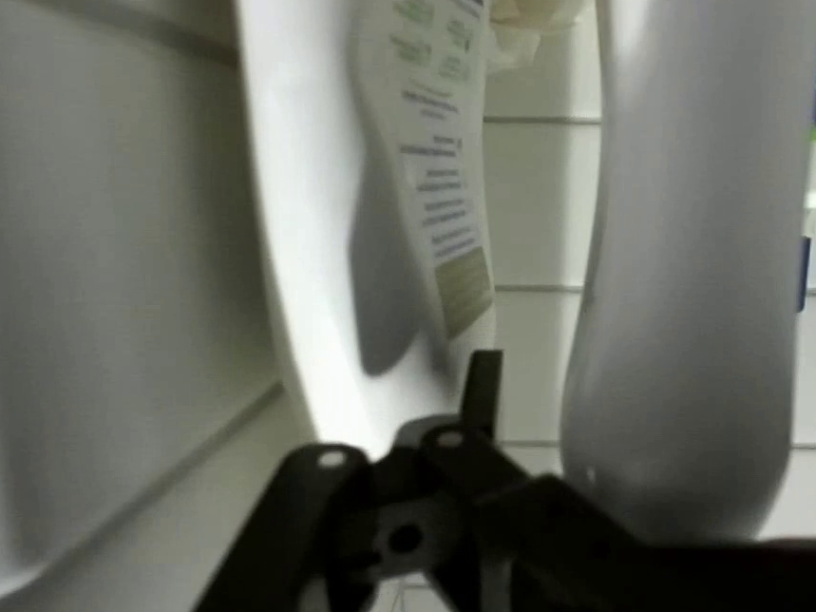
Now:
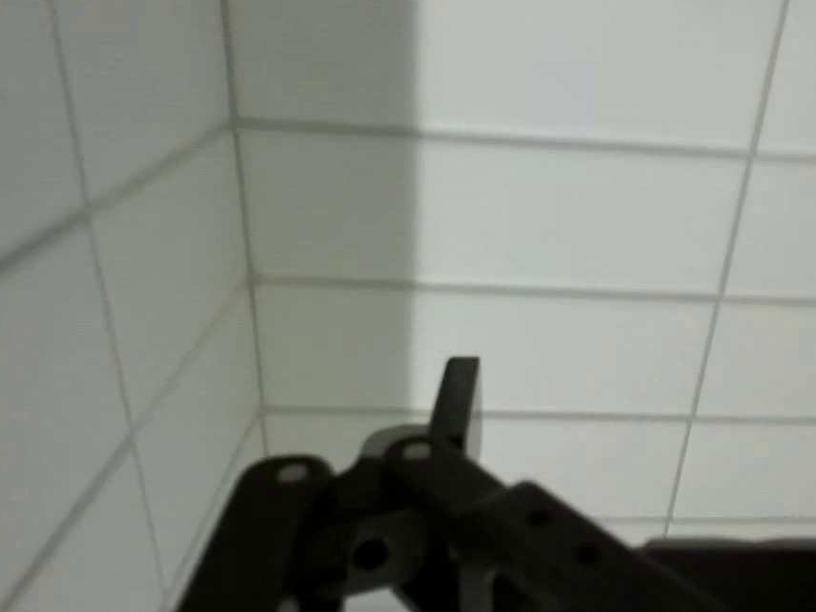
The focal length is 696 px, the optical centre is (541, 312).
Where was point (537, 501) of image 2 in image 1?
on the gripper
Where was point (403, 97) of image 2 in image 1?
hidden
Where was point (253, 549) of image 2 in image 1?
on the gripper
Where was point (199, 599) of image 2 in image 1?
on the gripper
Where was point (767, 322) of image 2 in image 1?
out of view
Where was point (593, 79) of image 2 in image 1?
hidden
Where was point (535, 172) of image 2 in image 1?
out of view
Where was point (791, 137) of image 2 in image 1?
out of view
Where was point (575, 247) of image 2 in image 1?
out of view
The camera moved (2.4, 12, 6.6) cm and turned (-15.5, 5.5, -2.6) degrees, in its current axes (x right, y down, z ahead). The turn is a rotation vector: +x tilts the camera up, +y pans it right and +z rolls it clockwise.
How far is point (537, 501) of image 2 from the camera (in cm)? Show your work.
In image 1: it moves with the camera, so can't triangulate
Depth ≈ 9.5 cm
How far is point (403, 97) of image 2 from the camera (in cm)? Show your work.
In image 1: hidden, so can't triangulate
Depth ≈ 28.9 cm
